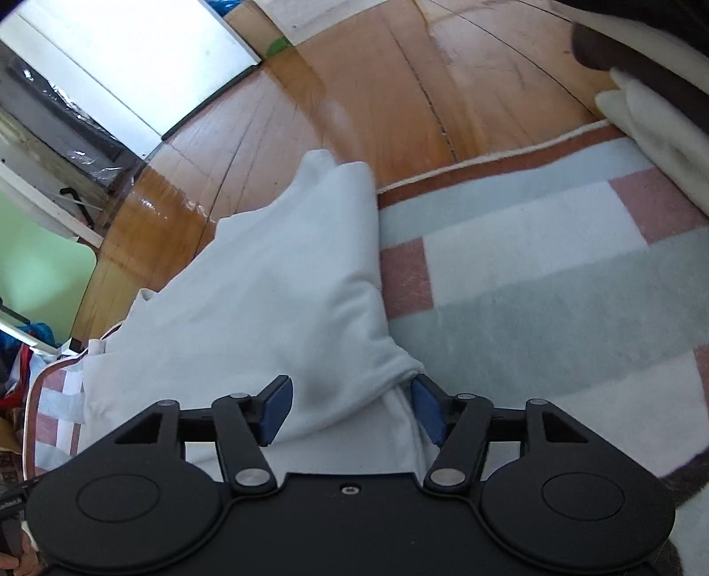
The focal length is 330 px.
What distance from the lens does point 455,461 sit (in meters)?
0.06

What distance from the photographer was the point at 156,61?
0.91 metres

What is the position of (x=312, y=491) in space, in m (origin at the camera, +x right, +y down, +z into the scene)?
(-0.007, 0.034, 0.055)

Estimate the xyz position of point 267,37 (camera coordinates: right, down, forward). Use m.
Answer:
(-0.301, -1.011, 0.882)

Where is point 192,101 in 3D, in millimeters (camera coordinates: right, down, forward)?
(-687, -922, 1121)

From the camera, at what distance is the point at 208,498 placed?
0.05 metres

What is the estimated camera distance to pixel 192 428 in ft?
0.28

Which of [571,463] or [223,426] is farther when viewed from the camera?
[223,426]

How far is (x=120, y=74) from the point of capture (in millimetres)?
936

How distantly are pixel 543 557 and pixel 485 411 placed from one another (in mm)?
54

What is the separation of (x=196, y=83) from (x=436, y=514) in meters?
1.54

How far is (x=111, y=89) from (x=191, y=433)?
1.82 m

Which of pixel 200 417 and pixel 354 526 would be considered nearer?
pixel 354 526

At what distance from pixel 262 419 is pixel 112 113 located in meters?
1.91

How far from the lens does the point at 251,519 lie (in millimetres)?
47

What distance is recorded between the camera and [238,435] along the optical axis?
7.3 cm

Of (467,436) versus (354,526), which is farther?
(467,436)

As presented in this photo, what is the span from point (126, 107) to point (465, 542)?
187.3 centimetres

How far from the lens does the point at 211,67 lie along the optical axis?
965 millimetres

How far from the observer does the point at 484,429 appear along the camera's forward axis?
0.07m

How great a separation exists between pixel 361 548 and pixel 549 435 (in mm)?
65
